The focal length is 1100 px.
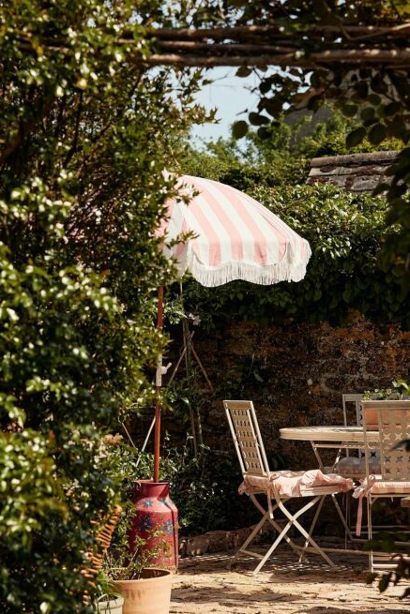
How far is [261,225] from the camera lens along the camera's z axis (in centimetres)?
840

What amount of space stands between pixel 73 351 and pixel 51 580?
0.71 m

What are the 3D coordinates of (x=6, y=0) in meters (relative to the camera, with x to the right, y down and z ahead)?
(-0.59, -0.91, 3.22)

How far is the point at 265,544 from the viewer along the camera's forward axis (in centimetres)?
1037

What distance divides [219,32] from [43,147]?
667 millimetres

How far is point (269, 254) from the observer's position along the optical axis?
8.32 metres

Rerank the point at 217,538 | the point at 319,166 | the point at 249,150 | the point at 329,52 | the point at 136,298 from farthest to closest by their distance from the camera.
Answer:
1. the point at 249,150
2. the point at 319,166
3. the point at 217,538
4. the point at 136,298
5. the point at 329,52

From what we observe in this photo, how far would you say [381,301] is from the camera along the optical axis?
34.0 ft

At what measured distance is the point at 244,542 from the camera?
9767mm

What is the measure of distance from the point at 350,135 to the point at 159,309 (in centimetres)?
252

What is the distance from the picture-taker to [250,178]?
1880 centimetres

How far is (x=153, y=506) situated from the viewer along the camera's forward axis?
6.40m

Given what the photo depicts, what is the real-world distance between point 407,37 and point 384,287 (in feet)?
23.2

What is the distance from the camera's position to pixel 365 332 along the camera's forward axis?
1060 cm

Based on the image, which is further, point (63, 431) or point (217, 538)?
point (217, 538)

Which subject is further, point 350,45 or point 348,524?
point 348,524

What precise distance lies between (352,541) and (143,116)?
7.01 metres

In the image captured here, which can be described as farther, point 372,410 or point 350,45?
point 372,410

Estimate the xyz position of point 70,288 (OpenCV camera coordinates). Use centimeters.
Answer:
(-41, -6, 330)

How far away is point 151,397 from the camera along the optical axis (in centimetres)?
420

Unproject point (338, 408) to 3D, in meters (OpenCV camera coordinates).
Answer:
(1.29, 0.98, 10.67)

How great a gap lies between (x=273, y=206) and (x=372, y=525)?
3.40 metres

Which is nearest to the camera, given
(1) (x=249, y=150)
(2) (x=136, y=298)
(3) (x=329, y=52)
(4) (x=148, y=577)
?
(3) (x=329, y=52)
